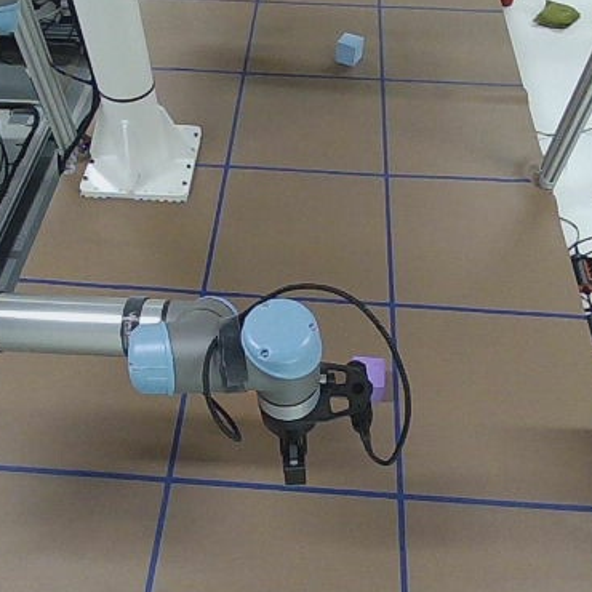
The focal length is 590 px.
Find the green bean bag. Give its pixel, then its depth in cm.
(557, 15), 203.6 cm
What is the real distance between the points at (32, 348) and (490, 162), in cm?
120.6
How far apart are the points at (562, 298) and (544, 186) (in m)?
0.33
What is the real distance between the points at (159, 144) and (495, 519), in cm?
106.7
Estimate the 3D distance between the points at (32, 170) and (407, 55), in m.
1.67
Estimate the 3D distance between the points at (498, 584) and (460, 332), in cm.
47.3
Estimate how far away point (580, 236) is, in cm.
149.5
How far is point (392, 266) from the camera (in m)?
1.30
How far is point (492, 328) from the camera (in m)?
1.20
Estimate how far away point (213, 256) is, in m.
1.31
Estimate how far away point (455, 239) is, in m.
1.34
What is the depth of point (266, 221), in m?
1.37
